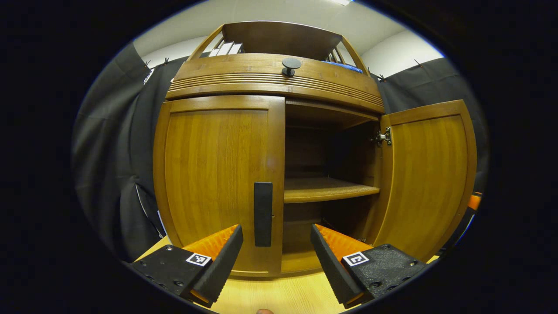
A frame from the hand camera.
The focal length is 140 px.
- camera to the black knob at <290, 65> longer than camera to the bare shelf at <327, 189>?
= no
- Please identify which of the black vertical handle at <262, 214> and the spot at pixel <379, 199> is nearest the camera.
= black vertical handle at <262, 214>
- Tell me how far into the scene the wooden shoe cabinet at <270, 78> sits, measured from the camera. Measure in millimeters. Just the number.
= 244
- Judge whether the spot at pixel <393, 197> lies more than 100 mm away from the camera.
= yes
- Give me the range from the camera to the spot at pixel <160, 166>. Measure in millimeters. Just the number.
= 209
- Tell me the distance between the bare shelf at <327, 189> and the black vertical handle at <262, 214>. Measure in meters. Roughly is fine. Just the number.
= 0.20
